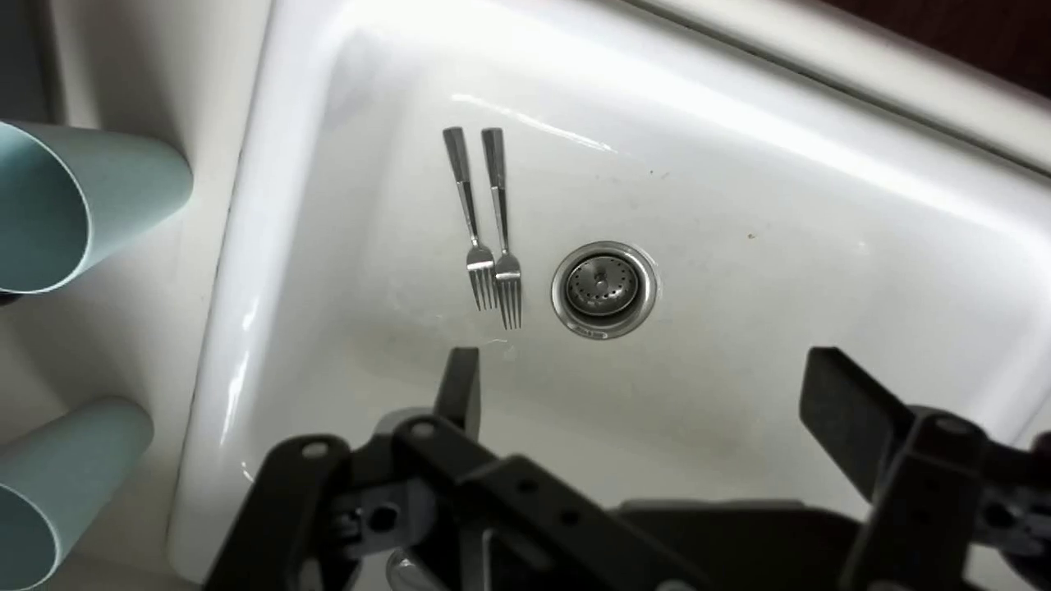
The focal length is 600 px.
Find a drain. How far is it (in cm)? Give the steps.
Location: (603, 287)
Edges: (552, 290), (655, 290)
Apparent size = 655 − 552 = 103 px
True size ≈ 11.2 cm
Depth = focal length × true size / apparent size = 600 × 11.2 / 103 = 65.2 cm
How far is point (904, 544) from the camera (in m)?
0.077
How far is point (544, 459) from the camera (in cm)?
71.0
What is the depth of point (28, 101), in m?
0.394
